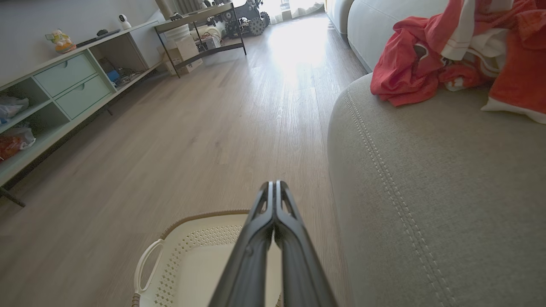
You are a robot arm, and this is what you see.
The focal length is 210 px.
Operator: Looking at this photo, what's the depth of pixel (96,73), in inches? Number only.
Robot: 60.6
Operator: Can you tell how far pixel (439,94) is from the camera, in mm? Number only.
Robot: 289
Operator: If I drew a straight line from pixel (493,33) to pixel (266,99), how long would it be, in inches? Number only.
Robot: 45.3
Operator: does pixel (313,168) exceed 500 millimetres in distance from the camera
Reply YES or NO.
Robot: YES
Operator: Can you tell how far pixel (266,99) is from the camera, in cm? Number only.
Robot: 129.9
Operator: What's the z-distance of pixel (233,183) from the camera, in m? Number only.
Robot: 0.800
